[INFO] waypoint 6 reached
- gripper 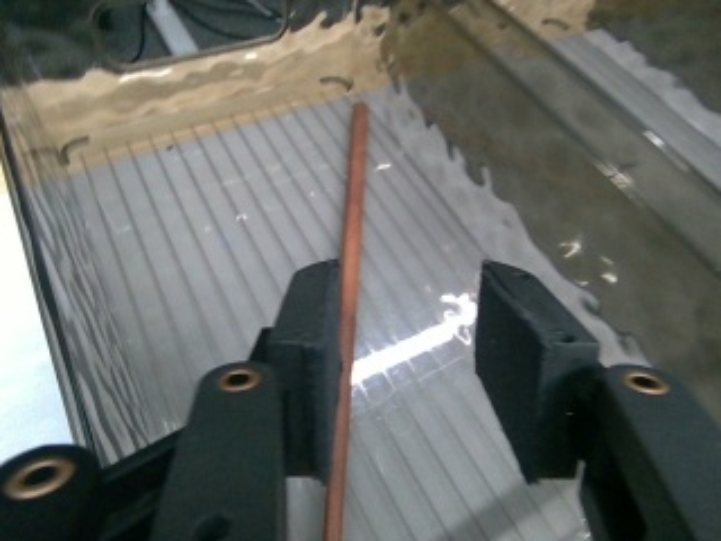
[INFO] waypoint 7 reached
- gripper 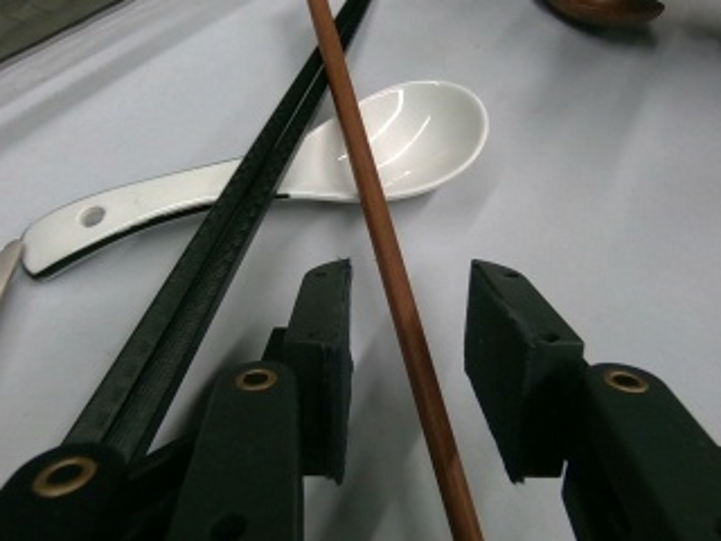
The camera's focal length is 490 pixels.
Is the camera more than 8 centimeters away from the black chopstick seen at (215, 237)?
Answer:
yes
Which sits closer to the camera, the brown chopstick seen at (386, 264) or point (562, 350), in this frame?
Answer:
point (562, 350)
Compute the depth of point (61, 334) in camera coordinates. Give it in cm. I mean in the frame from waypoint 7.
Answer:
about 11.8 centimeters
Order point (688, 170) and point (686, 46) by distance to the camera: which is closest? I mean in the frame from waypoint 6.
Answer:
point (688, 170)
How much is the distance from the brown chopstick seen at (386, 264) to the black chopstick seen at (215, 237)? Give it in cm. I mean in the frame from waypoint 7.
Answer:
about 4.2 centimeters
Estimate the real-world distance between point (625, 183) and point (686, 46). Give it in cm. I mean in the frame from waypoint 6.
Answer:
about 20.8 centimeters
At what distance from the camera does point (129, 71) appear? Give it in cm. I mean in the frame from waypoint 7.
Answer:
about 17.1 centimeters
